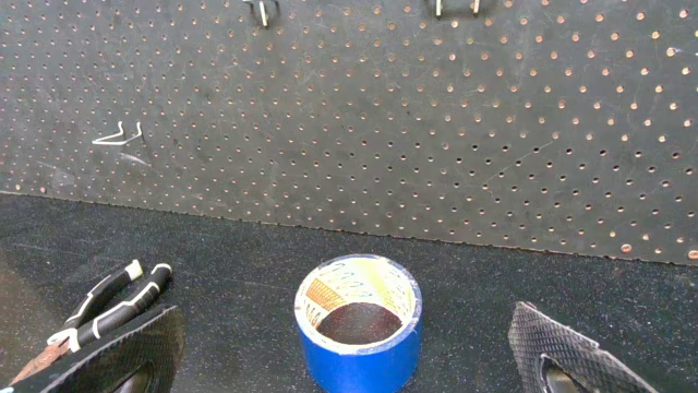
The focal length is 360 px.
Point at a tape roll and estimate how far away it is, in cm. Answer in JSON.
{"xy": [372, 367], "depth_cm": 21.9}
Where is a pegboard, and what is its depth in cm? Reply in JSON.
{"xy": [488, 127], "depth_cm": 31.8}
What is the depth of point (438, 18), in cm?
29.1
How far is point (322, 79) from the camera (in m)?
0.338
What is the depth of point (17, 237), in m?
0.437
